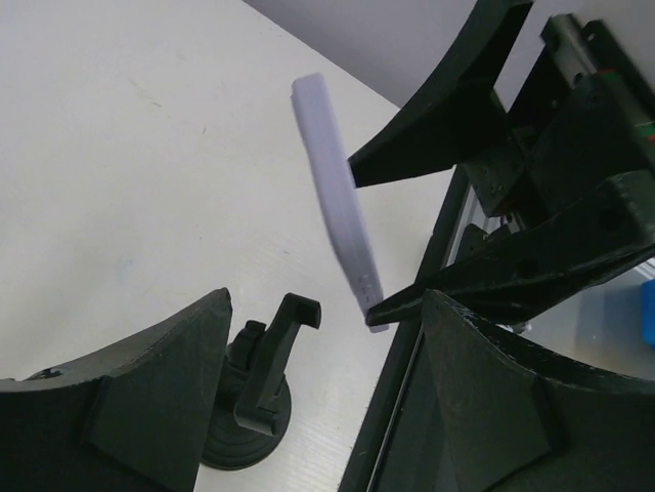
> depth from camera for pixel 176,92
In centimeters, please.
53.5
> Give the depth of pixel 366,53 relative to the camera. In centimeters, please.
71.0
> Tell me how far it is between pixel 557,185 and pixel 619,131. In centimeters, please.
3.4
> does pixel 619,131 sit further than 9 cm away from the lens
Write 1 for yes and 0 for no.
1
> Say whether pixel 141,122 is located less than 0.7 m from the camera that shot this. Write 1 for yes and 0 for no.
1
